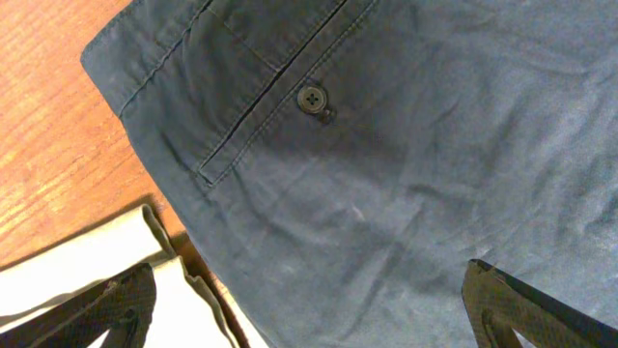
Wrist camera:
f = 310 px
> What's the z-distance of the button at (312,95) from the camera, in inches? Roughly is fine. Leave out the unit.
6
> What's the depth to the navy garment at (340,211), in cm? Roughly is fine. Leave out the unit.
17
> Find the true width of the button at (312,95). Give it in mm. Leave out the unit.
15
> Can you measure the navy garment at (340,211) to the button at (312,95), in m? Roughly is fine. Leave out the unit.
0.06
